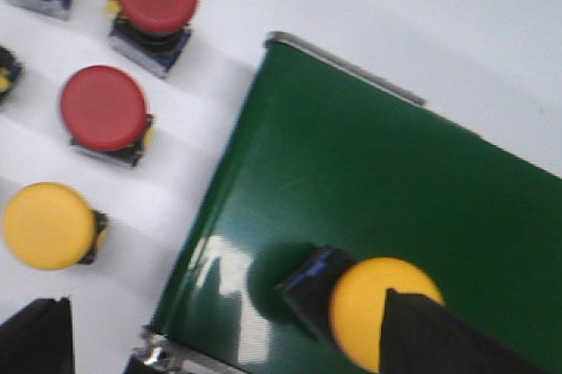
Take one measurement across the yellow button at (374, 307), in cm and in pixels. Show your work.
Actual size ≈ 4.0 cm
Edges: (338, 346), (413, 266)
Size in pixels = √((413 - 338)² + (346 - 266)²) = 110 px
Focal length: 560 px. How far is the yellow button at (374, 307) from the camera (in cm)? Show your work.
Depth = focal length · actual size / size in pixels = 560 · 4.0 / 110 = 20.4 cm
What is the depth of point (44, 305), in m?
0.11
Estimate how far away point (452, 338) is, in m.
0.09
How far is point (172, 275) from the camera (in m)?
0.26
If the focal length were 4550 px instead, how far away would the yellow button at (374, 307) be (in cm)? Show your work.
Depth = focal length · actual size / size in pixels = 4550 · 4.0 / 110 = 165.5 cm
